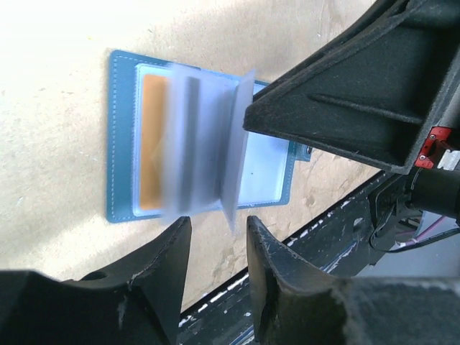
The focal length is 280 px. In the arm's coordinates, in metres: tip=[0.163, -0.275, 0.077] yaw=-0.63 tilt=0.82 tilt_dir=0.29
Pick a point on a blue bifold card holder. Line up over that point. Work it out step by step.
Blue bifold card holder: pixel (182, 158)
Spot straight below the gripper: (172, 193)
Error right in the image ≈ 0.008 m
Error up in the image ≈ 0.024 m
Image right, in the arm's axes = (cos(yaw), sin(yaw)) = (cos(-0.63), sin(-0.63)) = (0.808, -0.589)
Image up, in the arm's axes = (-sin(yaw), cos(yaw)) = (0.589, 0.808)
Move = error right * image right + error up * image up = 0.008 * (0.808, -0.589) + 0.024 * (0.589, 0.808) = (0.021, 0.015) m
New position = tip + move = (0.163, -0.275) + (0.021, 0.015) = (0.184, -0.260) m
Length of the move = sqrt(0.021^2 + 0.015^2) = 0.026 m
Already lined up (within 0.02 m)? 0.026 >= 0.02, so no
